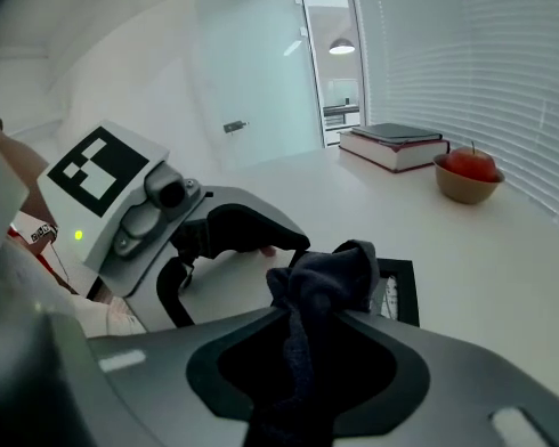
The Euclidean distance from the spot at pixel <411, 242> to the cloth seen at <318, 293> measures 0.13m.
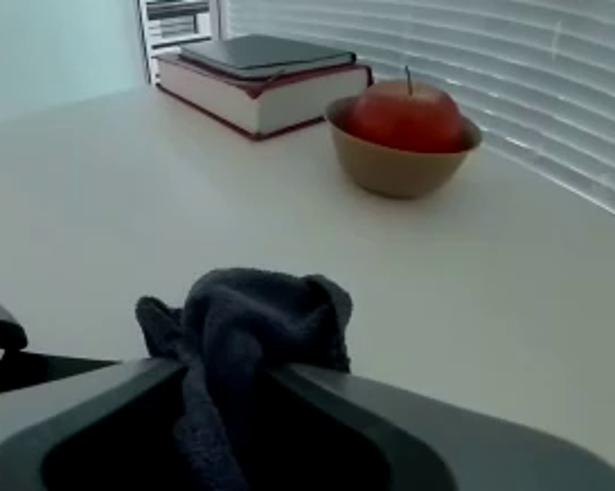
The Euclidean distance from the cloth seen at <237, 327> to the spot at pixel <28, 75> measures 1.76m.
